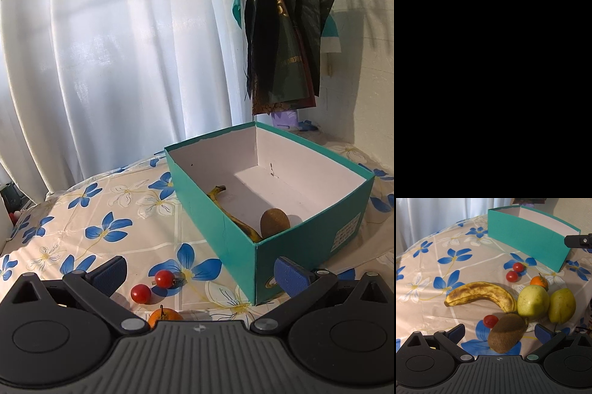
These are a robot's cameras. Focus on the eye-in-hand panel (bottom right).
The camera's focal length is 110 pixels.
> between the floral tablecloth located at 438,273 and the spotted banana located at 481,294 which is further from camera
Reply in plain English.
Of the floral tablecloth located at 438,273 and the spotted banana located at 481,294, the more distant from the viewpoint is the floral tablecloth.
> Work out which of the tangerine located at 539,281 and the spot at pixel 552,379 is closer to the camera. Reply in plain English.
Between the spot at pixel 552,379 and the tangerine located at 539,281, the nearer to the camera turns out to be the spot at pixel 552,379.
> Which lies at the greater depth: the teal box located at 529,243 or the spot at pixel 451,220? Reply in plain English.
Between the teal box located at 529,243 and the spot at pixel 451,220, the greater distance from the camera belongs to the spot at pixel 451,220.
> Has the spot at pixel 531,229 got more than 20 in of space between it and the camera?
no
